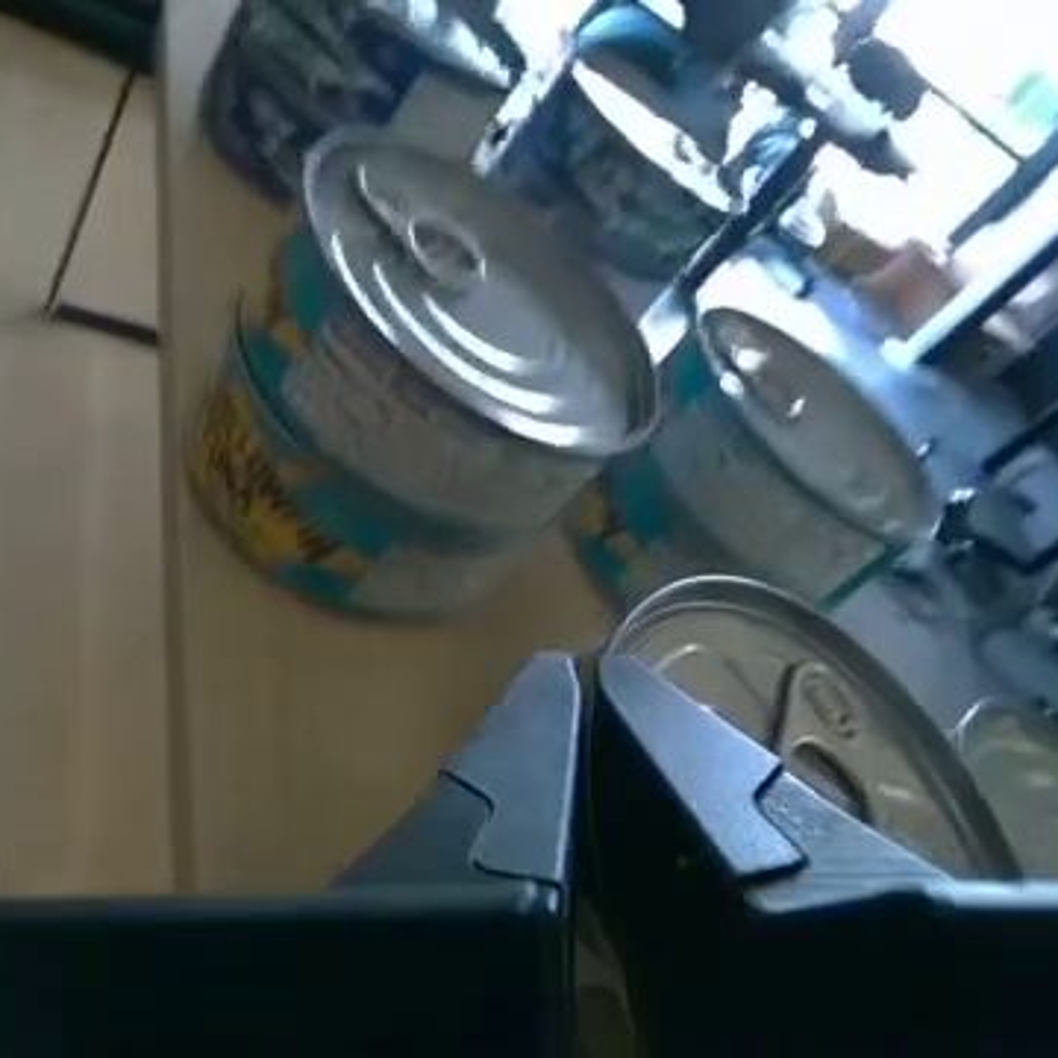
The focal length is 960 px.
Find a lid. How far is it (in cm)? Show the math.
Position in the image: (480, 295)
Opposite edges: (316, 147), (639, 442)
Size in pixels = √((639 − 316)² + (442 − 147)²) = 437 px
Real size ≈ 8.5 cm
Depth = focal length × real size / size in pixels = 960 × 8.5 / 437 = 18.7 cm
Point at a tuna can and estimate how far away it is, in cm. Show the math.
Position in the image: (448, 354)
Opposite edges: (287, 238), (612, 455)
Size in pixels = √((612 − 287)² + (455 − 238)²) = 391 px
Real size ≈ 7.2 cm
Depth = focal length × real size / size in pixels = 960 × 7.2 / 391 = 17.7 cm
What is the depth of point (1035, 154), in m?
3.662
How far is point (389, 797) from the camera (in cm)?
18.3
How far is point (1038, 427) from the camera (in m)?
3.301
